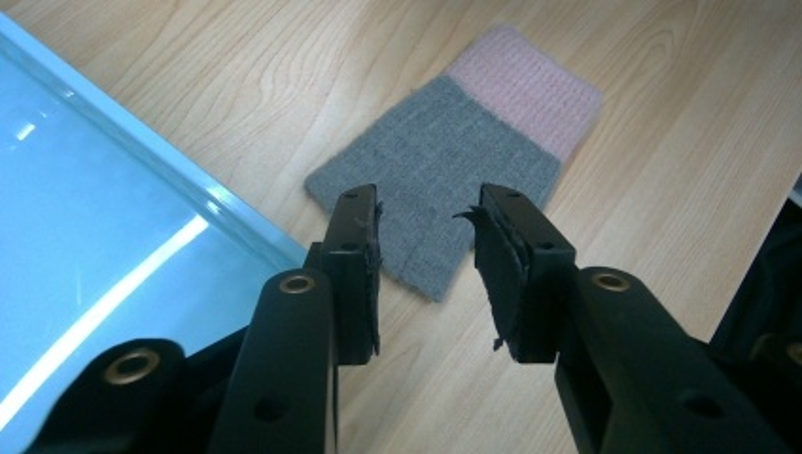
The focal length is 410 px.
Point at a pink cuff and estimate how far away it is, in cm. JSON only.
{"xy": [541, 99], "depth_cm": 23.2}
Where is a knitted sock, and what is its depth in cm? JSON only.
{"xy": [490, 127], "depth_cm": 22.5}
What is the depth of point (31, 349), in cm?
18.5
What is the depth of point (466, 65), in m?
0.231
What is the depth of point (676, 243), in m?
0.234
